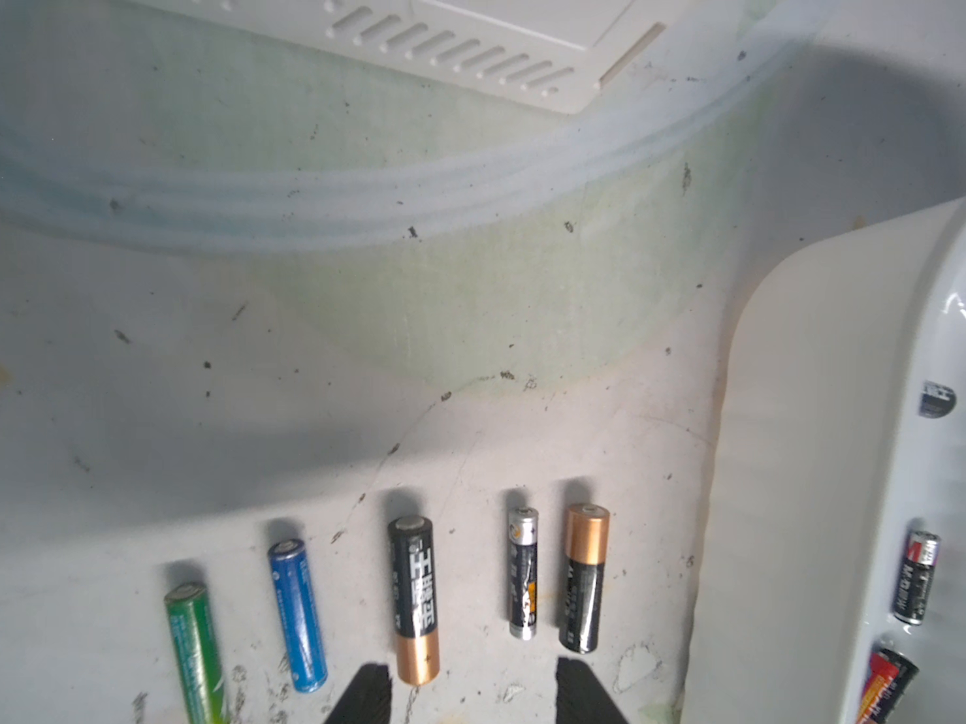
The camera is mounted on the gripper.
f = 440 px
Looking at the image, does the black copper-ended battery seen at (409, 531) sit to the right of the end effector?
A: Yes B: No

B: No

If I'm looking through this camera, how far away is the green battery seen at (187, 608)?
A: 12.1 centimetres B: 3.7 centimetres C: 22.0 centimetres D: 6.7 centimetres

A: 12.1 centimetres

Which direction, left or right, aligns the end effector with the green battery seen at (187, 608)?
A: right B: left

B: left

